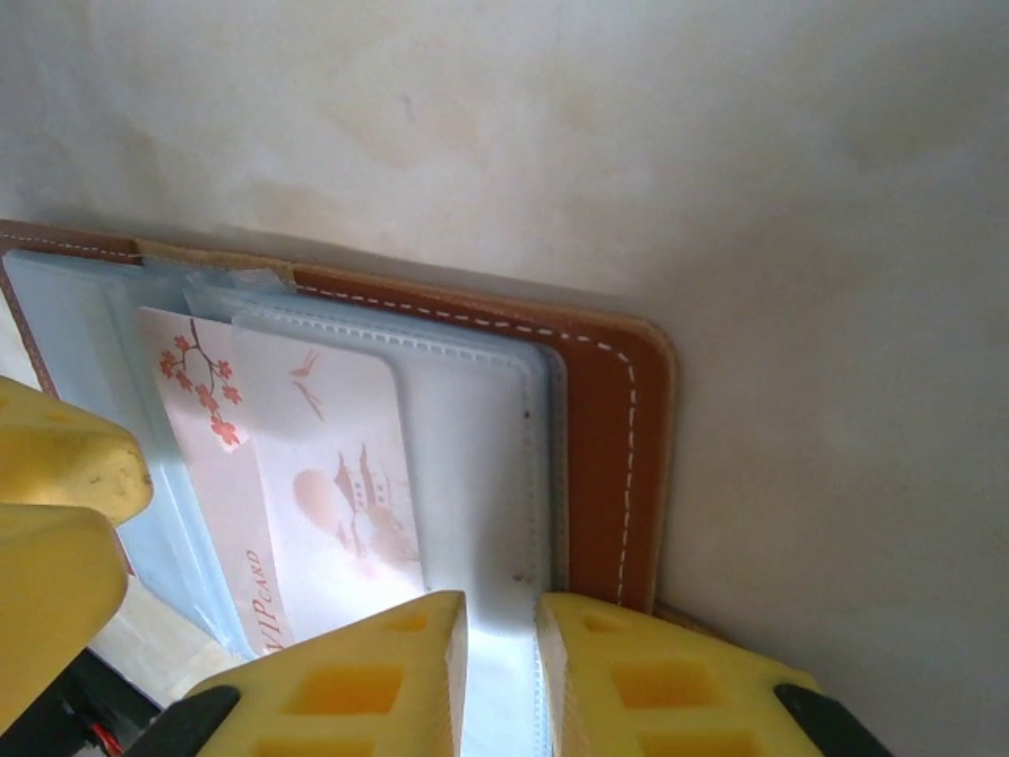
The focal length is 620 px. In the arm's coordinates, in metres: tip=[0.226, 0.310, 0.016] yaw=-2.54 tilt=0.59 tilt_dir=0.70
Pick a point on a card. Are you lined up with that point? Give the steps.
Card: pixel (194, 369)
Spot straight below the gripper: (508, 619)
Offset right in the image: about -0.064 m
Offset up in the image: about 0.026 m
Image right, in the arm's axes = (cos(yaw), sin(yaw)) = (cos(-2.54), sin(-2.54)) = (-0.824, -0.566)
Image up, in the arm's axes = (-sin(yaw), cos(yaw)) = (0.566, -0.824)
Move = offset right * image right + offset up * image up = -0.064 * (-0.824, -0.566) + 0.026 * (0.566, -0.824) = (0.067, 0.015) m
Target = tip + move = (0.226, 0.310) + (0.067, 0.015) = (0.293, 0.325) m
Distance to move = sqrt(0.067^2 + 0.015^2) = 0.069 m
Lined up (within 0.02 m)? 0.069 >= 0.02, so no
